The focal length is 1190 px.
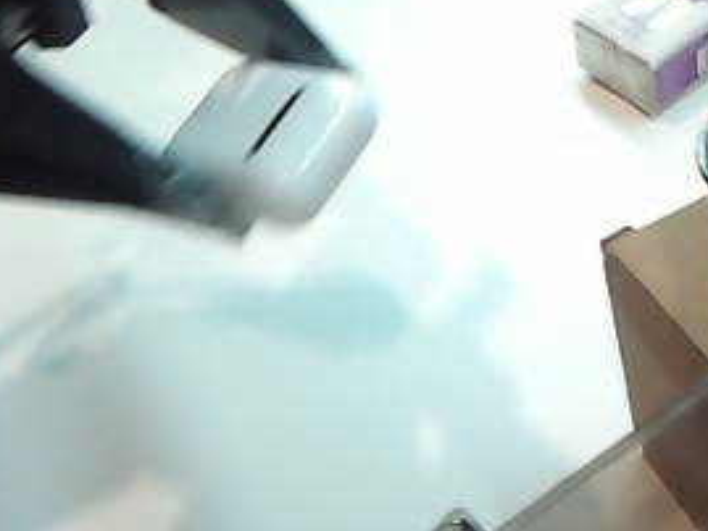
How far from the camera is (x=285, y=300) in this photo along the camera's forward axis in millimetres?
471

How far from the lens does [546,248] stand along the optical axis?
1.484 feet

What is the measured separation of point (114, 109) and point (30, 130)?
0.968 feet

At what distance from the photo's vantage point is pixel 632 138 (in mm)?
485

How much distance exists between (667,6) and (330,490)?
0.821ft

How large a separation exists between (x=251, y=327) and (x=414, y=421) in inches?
3.39

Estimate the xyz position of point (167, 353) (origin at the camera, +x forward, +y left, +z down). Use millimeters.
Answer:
(469, 69, 33)

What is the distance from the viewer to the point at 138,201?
1.066 ft

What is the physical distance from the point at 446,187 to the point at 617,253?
18.8 cm

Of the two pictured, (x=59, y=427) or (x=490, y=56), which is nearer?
(x=59, y=427)

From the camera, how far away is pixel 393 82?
0.56m

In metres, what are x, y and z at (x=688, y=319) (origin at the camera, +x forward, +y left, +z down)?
(0.288, -0.082, 0.014)

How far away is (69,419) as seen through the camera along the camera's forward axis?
17.98 inches

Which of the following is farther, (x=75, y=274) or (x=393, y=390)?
(x=75, y=274)

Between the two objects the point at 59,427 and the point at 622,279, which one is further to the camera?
the point at 59,427

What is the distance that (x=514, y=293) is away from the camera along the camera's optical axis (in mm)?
441

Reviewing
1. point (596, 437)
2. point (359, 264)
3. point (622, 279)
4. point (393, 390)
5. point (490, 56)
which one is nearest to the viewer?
point (622, 279)

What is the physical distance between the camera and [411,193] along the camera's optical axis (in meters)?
0.50

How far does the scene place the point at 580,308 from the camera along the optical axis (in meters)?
0.42

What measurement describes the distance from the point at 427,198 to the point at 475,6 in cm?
14.3

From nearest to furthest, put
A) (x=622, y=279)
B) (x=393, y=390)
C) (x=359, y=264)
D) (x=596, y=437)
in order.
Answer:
1. (x=622, y=279)
2. (x=596, y=437)
3. (x=393, y=390)
4. (x=359, y=264)

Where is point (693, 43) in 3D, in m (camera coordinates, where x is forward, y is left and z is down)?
(0.480, -0.140, -0.092)

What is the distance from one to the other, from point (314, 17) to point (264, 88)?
304mm
